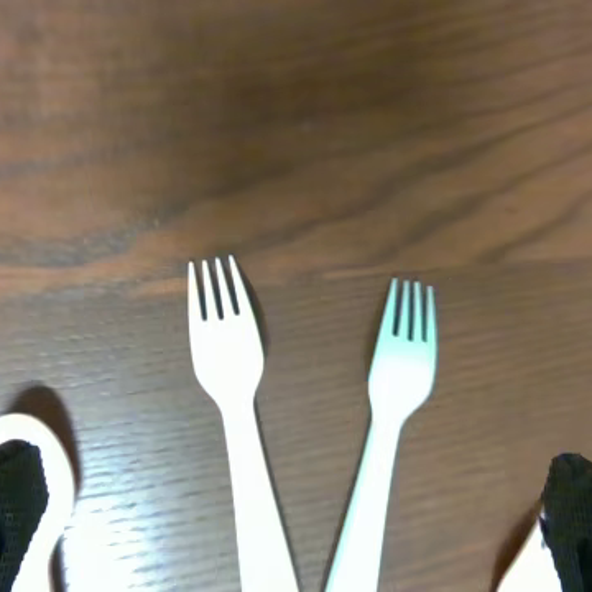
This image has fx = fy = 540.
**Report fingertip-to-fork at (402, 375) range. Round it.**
0.12 metres in a straight line.

